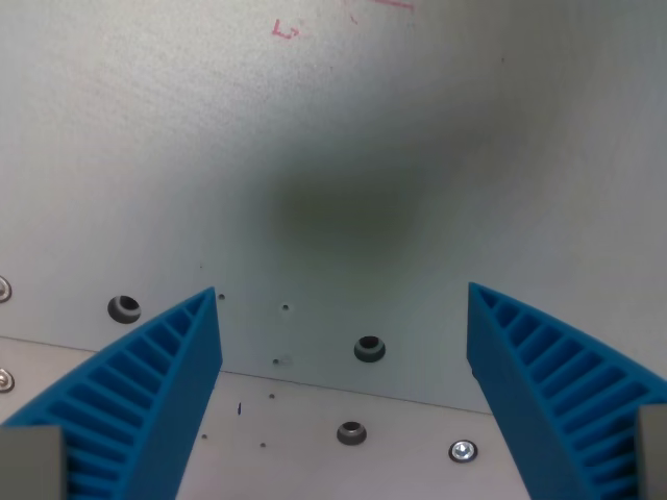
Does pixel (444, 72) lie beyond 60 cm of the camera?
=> no
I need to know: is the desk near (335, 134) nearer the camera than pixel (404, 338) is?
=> yes
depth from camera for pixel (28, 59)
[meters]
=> 0.30
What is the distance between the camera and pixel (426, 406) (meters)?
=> 0.38
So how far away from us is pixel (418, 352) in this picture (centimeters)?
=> 37
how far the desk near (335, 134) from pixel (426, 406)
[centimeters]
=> 17
